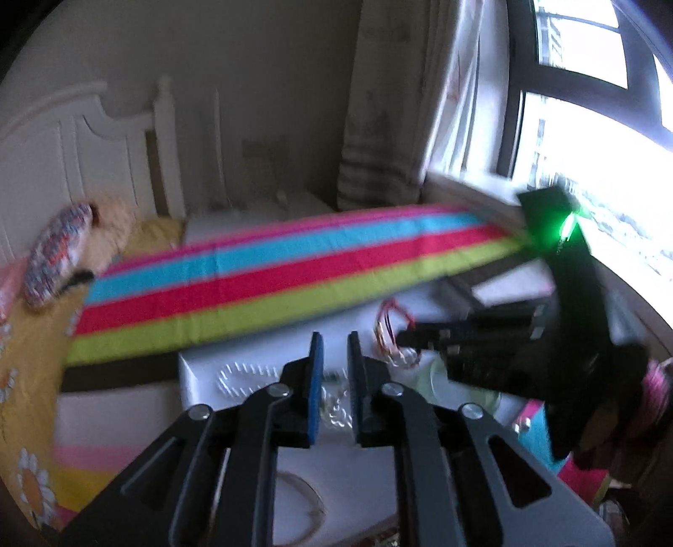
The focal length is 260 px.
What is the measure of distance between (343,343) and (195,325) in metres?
0.159

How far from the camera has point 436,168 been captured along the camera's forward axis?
68.8 cm

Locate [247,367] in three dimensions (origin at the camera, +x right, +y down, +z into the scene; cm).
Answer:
(-7.5, 7.7, 20.4)

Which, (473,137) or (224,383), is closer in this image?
(224,383)

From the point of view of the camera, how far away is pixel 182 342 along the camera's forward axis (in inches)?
8.95

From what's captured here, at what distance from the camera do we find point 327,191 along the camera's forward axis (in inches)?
45.55

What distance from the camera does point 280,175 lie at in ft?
3.342

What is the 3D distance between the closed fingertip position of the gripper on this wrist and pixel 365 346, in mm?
113

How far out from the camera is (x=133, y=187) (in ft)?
2.397

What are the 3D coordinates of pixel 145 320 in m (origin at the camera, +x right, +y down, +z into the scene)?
(-0.224, 0.051, 0.244)

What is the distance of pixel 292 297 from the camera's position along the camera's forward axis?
295 mm

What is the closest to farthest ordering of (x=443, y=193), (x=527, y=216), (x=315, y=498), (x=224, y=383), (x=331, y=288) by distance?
(x=527, y=216), (x=315, y=498), (x=224, y=383), (x=331, y=288), (x=443, y=193)

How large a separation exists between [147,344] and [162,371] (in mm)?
46

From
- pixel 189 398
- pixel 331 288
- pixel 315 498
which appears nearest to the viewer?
pixel 315 498

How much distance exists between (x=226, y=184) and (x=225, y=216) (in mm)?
177

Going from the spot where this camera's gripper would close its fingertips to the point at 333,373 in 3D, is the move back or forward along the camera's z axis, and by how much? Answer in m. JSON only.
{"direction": "forward", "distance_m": 0.074}

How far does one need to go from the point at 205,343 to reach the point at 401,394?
17.6cm

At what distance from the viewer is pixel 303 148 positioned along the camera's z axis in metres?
0.996

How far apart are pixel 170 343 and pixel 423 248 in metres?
0.381

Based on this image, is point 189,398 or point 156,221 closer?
point 189,398

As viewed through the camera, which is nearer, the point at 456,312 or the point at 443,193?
the point at 456,312

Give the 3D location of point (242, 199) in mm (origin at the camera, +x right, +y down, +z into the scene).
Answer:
(-386, -323, 995)

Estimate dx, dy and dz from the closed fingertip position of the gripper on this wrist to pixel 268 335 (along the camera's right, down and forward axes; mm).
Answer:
(-57, 15, 84)

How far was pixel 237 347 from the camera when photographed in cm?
20.3

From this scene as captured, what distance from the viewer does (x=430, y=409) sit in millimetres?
68

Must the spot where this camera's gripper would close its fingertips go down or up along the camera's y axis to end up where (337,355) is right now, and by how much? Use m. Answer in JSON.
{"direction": "down", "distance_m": 0.036}

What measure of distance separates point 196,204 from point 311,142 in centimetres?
54.4
